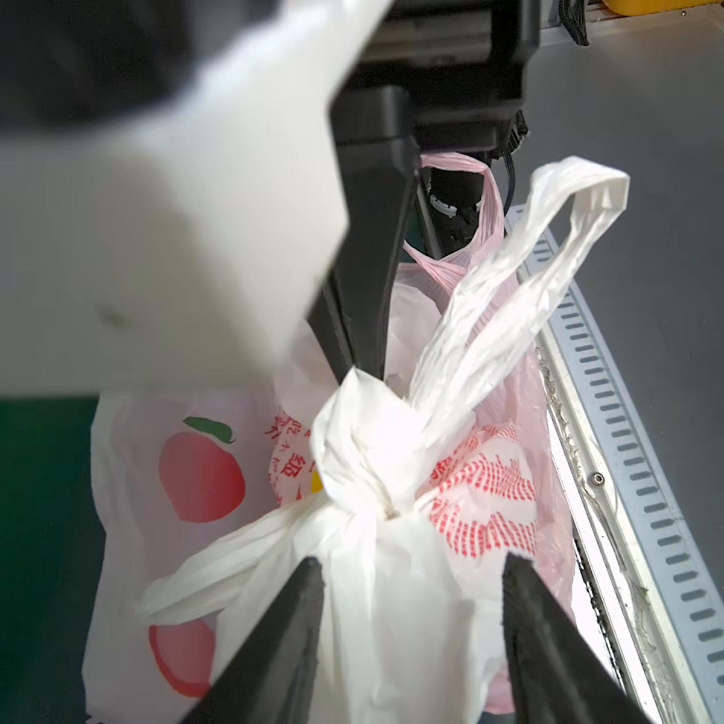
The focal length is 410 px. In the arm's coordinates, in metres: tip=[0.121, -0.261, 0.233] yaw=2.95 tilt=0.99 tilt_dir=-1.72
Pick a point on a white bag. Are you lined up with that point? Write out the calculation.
White bag: at (371, 516)
Where the gripper would land, going straight down: (423, 585)
Gap right in the picture: about -0.017 m
Gap up in the picture: about 0.018 m
Picture right, in the arm's axes = (cos(yaw), sin(yaw)) = (cos(2.95), sin(2.95)) = (-0.982, 0.190)
Picture up, in the arm's axes = (-sin(yaw), cos(yaw)) = (-0.190, -0.982)
Move = gap right * picture right + gap up * picture up = -0.017 * (-0.982, 0.190) + 0.018 * (-0.190, -0.982) = (0.013, -0.021) m
New position = tip + move = (0.121, -0.261) + (0.013, -0.021) = (0.134, -0.282) m
Distance to move = sqrt(0.013^2 + (-0.021)^2) = 0.025 m
Lined up (within 0.02 m)? 0.025 >= 0.02, so no
